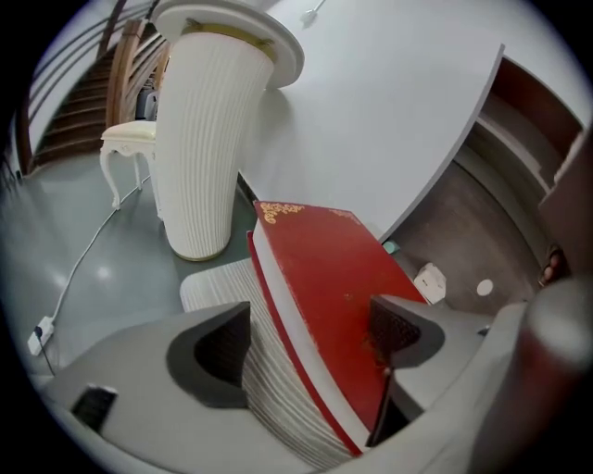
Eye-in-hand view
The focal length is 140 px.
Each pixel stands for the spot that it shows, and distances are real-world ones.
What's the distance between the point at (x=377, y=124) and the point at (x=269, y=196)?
Approximately 67.1 cm.
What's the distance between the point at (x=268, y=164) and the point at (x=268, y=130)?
Approximately 23.7 cm.
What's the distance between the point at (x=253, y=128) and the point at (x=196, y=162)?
Approximately 80.0 cm.
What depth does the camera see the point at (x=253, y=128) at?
Approximately 89.6 cm.
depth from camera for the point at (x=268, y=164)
Approximately 80.3 cm.
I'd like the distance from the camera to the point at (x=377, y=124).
Approximately 34.9 cm.
